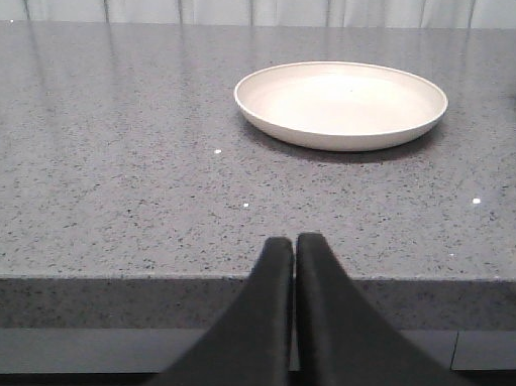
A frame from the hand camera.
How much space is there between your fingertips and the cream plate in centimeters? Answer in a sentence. The distance from the fingertips to the cream plate is 38.1 cm.
